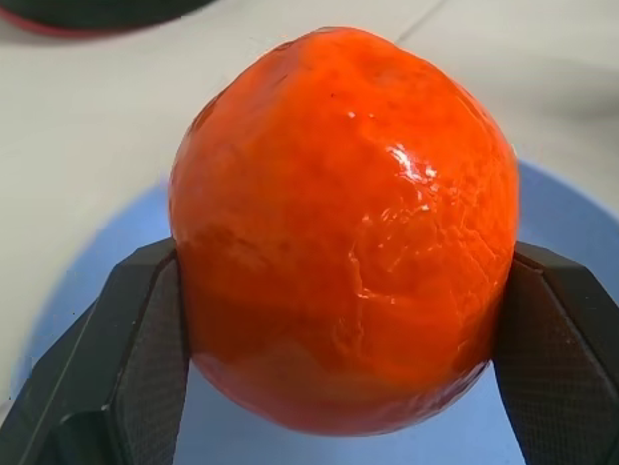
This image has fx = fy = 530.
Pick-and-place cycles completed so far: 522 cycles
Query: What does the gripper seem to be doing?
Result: It seems to be picking up a round object from a blue plate or placing it there.
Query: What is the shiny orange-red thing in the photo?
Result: It is a round, glossy object that looks like a tomato or a similar fruit.
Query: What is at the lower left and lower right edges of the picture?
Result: They are the dark fingers of a gripper.
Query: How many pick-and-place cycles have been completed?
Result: 522 cycles
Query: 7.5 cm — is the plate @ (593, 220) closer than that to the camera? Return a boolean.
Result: False
